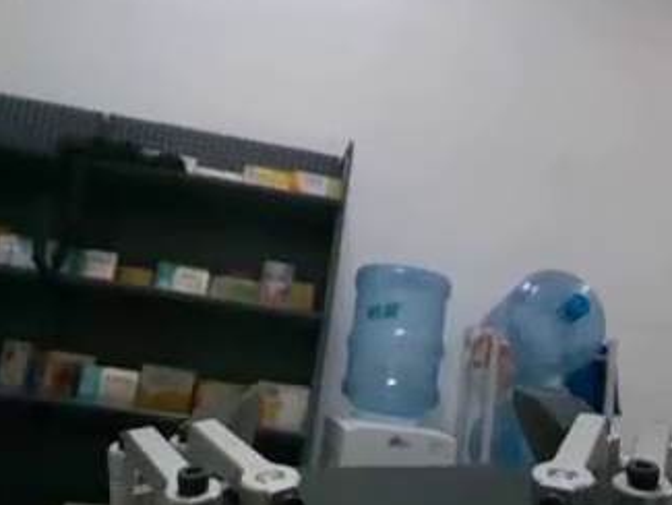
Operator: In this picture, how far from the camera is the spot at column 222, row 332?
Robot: About 203.3 cm
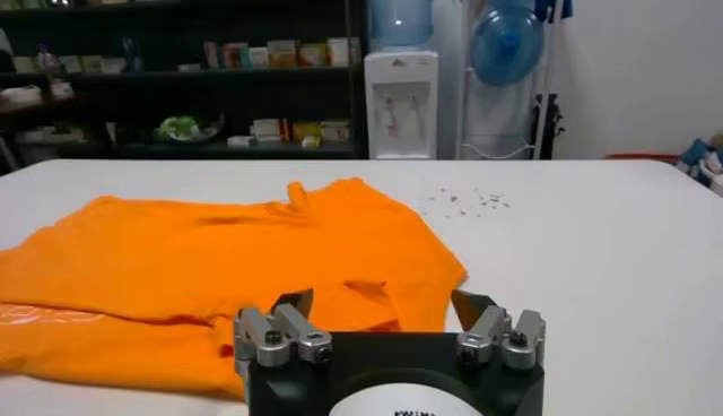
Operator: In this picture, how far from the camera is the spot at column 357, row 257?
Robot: About 40.2 cm
